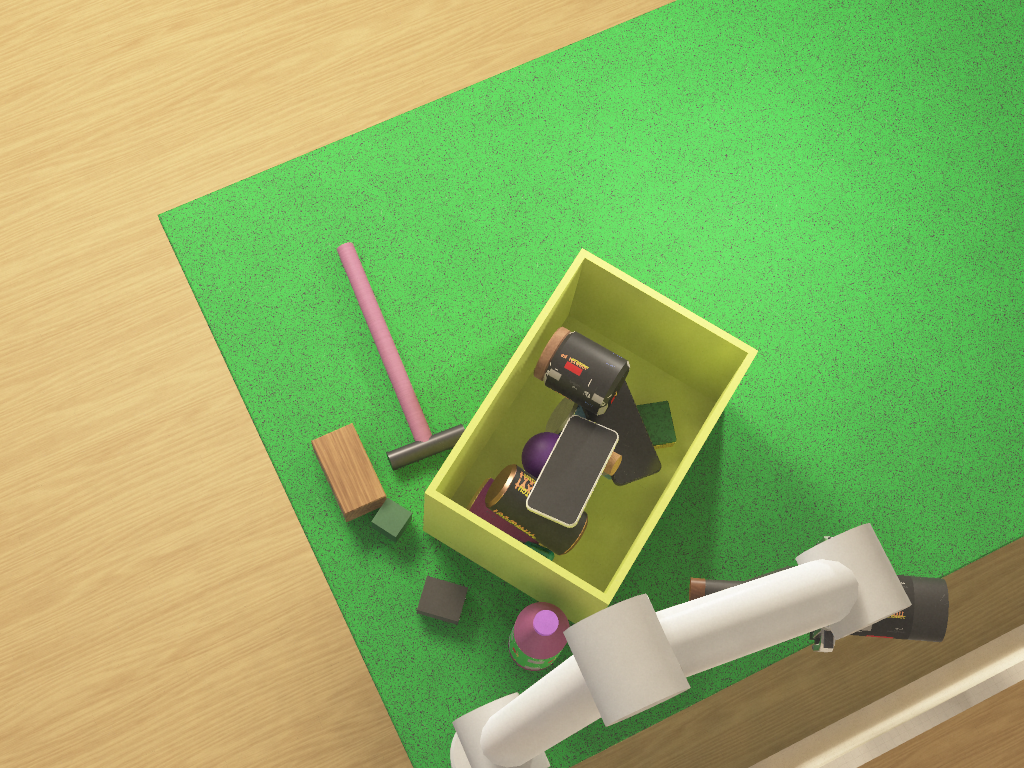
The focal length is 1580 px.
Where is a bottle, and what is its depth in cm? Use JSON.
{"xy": [538, 636], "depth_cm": 193.0}
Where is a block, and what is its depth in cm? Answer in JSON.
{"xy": [349, 472], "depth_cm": 209.9}
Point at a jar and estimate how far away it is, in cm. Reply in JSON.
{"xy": [581, 370], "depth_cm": 198.6}
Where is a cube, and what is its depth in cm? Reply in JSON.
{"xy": [391, 520], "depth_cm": 209.4}
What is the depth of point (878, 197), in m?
2.323
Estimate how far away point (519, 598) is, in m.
2.113
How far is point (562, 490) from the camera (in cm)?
198.4
